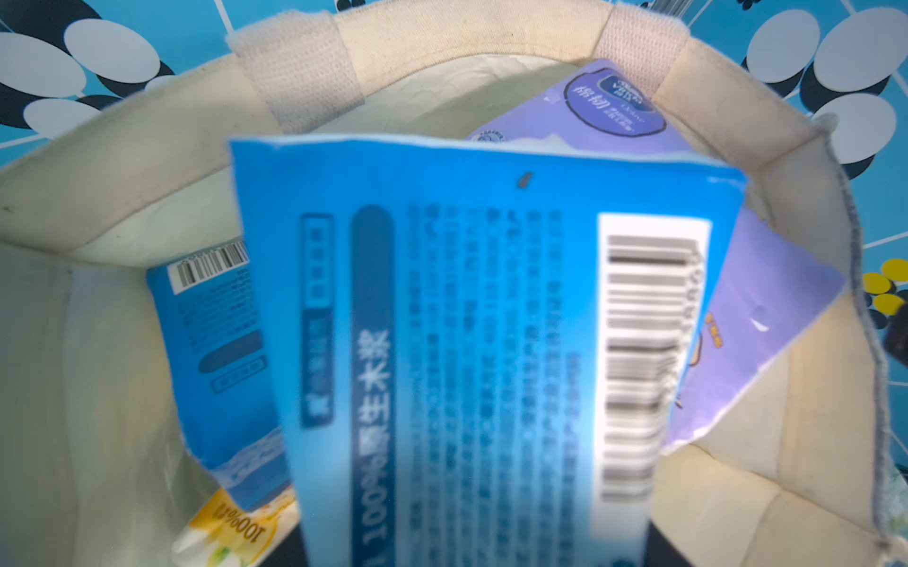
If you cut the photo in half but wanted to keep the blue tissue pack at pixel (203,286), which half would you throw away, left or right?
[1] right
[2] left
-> [1]
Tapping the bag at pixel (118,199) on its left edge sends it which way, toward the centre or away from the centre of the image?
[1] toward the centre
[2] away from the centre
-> [1]
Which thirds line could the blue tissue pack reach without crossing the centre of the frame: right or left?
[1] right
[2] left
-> [2]
